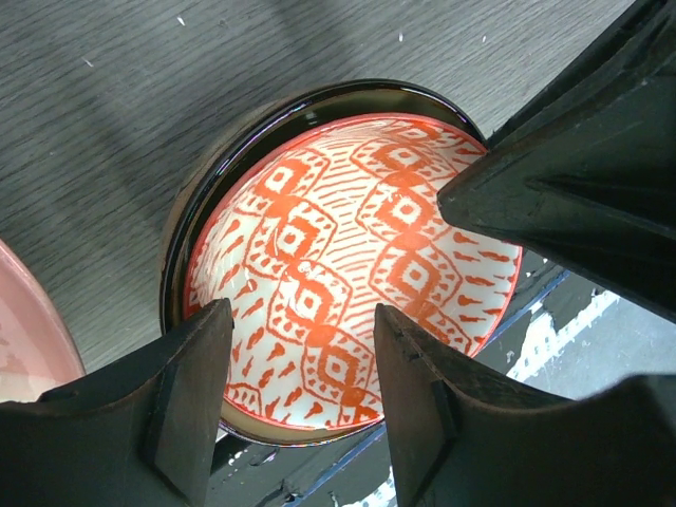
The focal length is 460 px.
How far is it from the surface at x=11, y=96 over to the surface at x=659, y=217? Round it.
7 in
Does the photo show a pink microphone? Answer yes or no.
no
Give a pixel on the table, and its distance along the optical axis in inches. Don't guess: give NOT_FOUND if it isn't shown.
x=19, y=106, 6 in
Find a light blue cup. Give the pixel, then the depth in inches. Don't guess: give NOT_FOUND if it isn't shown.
NOT_FOUND
